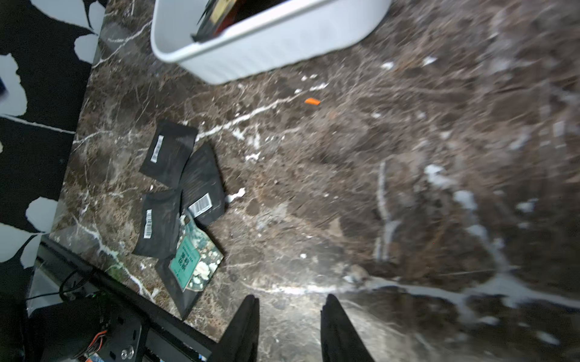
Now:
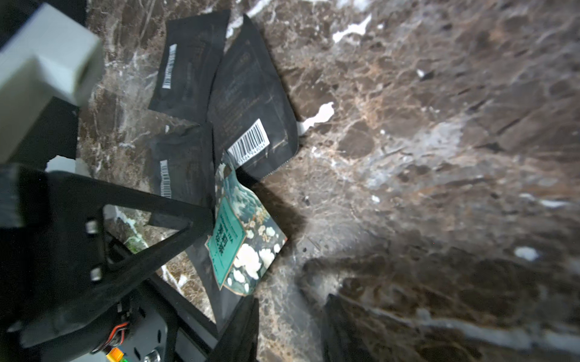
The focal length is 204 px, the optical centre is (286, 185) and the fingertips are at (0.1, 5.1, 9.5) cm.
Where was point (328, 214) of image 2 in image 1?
[240, 243]
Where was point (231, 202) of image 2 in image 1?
[191, 239]
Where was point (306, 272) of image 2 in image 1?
[229, 274]
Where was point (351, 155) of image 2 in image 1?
[251, 214]
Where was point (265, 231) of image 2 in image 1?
[212, 253]
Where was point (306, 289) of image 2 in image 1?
[229, 284]
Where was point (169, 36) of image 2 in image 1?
[159, 130]
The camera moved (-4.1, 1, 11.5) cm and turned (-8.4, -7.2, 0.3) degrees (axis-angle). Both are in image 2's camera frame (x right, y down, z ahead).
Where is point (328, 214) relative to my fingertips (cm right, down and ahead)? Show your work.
In image 1: (240, 243)
Lens distortion: small
Corrected for the turn = (240, 243) rotated by (8.4, 7.2, -0.3) degrees = (268, 211)
Shift in x = 268 - 328 = -60 px
Pixels from centre = 268 - 286 = -18 px
Depth = (focal length * move right - pixels from centre * move ahead) / shift = (204 * (-4.1) - (-18) * 11.5) / (-60) = (-836.4 - (-207)) / (-60) = -629.4 / (-60) = 10.5 cm
Right of the camera = (x - centre x) * depth / focal length = (328 - 286) * 10.5 / 204 = 2.2 cm
Down from the camera = (y - centre y) * depth / focal length = (214 - 185) * 10.5 / 204 = 1.5 cm
From the fingertips = (right, down, depth) - fingertips = (2.2, 1.5, 10.5) - (0.1, 5.1, 9.5) = (2.1, -3.6, 1.0) cm
Would closing now pinch that exact spot? no
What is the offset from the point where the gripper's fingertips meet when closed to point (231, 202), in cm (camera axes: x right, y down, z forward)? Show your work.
In image 1: (191, 239)
Lens distortion: small
Corrected for the turn = (191, 239) rotated by (8.4, 7.2, -0.3) degrees = (223, 207)
Shift in x = 223 - 231 = -8 px, too small to triangulate
Depth by eye: about 13.0 cm
Right of the camera = (x - centre x) * depth / focal length = (231 - 286) * 13.0 / 204 = -3.5 cm
Down from the camera = (y - centre y) * depth / focal length = (202 - 185) * 13.0 / 204 = 1.1 cm
From the fingertips = (right, down, depth) - fingertips = (-3.5, 1.1, 13.0) - (0.1, 5.1, 9.5) = (-3.6, -4.0, 3.5) cm
Would closing now pinch that exact spot? no
